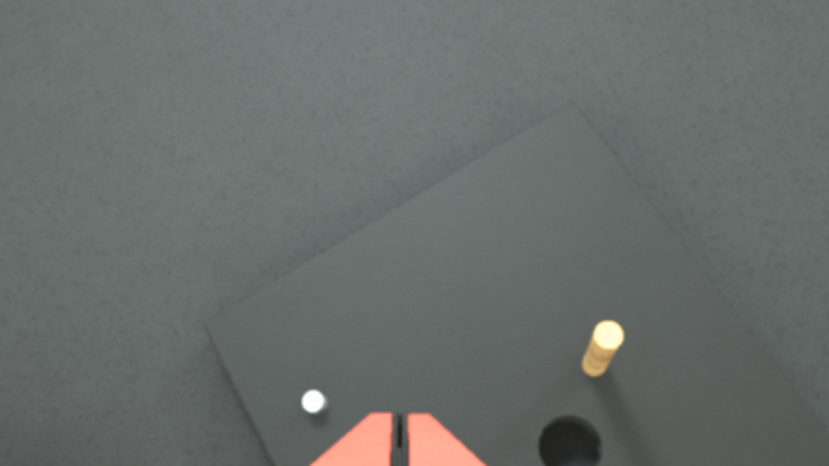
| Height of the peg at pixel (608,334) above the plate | 5 cm |
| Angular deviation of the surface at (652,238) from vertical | 90° |
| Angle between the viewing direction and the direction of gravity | 20° |
